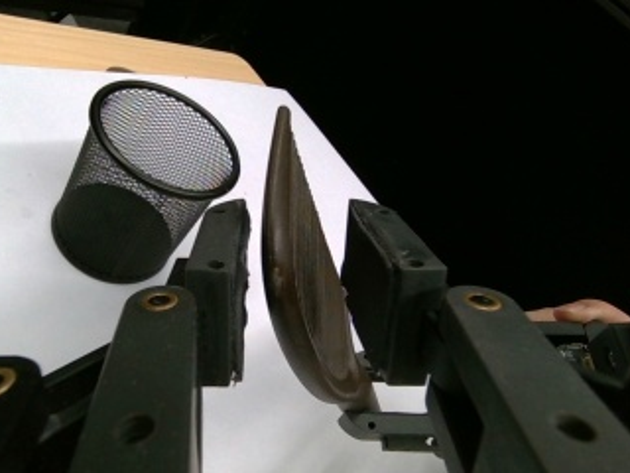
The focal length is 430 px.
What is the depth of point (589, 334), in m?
0.195
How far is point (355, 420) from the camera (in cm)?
18.2
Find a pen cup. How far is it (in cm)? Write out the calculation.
Location: (158, 164)
Opposite edges: (116, 280), (180, 94)
Size in the image = √((180 − 116)² + (280 − 94)²) = 197 px
Real size ≈ 12.6 cm
Depth = focal length × real size / size in the image = 430 × 12.6 / 197 = 27.5 cm
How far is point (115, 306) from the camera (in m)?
0.272
